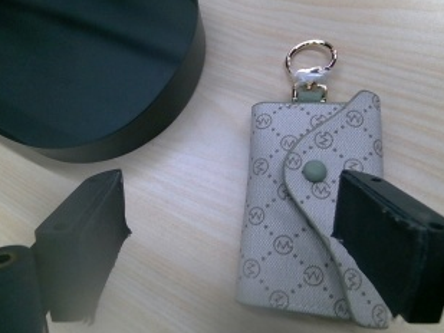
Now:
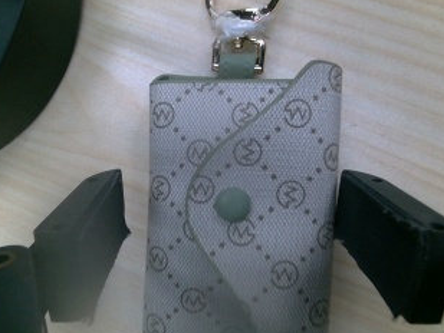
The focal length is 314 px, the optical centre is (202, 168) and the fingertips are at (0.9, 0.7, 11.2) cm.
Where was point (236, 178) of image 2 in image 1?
[316, 155]
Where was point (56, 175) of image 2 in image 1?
[173, 169]
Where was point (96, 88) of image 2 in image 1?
[209, 114]
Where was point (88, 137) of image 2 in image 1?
[199, 144]
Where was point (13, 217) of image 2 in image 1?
[136, 199]
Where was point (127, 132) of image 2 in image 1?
[228, 142]
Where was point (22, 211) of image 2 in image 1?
[143, 195]
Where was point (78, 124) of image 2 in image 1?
[193, 136]
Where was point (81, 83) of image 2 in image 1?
[198, 111]
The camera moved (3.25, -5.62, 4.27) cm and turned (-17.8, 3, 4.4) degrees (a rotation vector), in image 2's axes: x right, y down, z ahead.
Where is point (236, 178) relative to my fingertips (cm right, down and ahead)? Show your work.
Same point in image 1: (316, 155)
Lens distortion: small
Without the rotation = (316, 155) rotated by (17.8, -3, -4.4) degrees = (299, 45)
Disparity in y = 45 - 178 = -133 px
Pixels from centre = 45 - 168 = -123 px
Depth = (focal length · move down - pixels from centre · move ahead) / disparity = (314 · (-5.62) - (-123) · 4.27) / (-133) = (-1764.68 - (-525.21)) / (-133) = -1239.47 / (-133) = 9.3 cm
Right of the camera = (x - centre x) · depth / focal length = (236 - 202) · 9.3 / 314 = 1.0 cm
Down from the camera = (y - centre y) · depth / focal length = (178 - 168) · 9.3 / 314 = 0.3 cm
From the fingertips = (right, down, depth) - fingertips = (1.0, 0.3, 9.3) - (0.9, 0.7, 11.2) = (0.1, -0.4, -1.9) cm
Would the fingertips close on that exact spot? yes
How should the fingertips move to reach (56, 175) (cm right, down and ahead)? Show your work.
Same point in image 1: (173, 169)
Lens distortion: small
Without the rotation = (173, 169) rotated by (17.8, -3, -4.4) degrees = (151, 71)
Disparity in y = 71 - 175 = -104 px
Pixels from centre = 71 - 168 = -97 px
Depth = (focal length · move down - pixels from centre · move ahead) / disparity = (314 · (-5.62) - (-97) · 4.27) / (-104) = (-1764.68 - (-414.19)) / (-104) = -1350.49 / (-104) = 13.0 cm
Right of the camera = (x - centre x) · depth / focal length = (56 - 202) · 13.0 / 314 = -6.0 cm
Down from the camera = (y - centre y) · depth / focal length = (175 - 168) · 13.0 / 314 = 0.3 cm
From the fingertips = (right, down, depth) - fingertips = (-6.0, 0.3, 13.0) - (0.9, 0.7, 11.2) = (-6.9, -0.4, 1.8) cm
Would the fingertips close on that exact spot? no
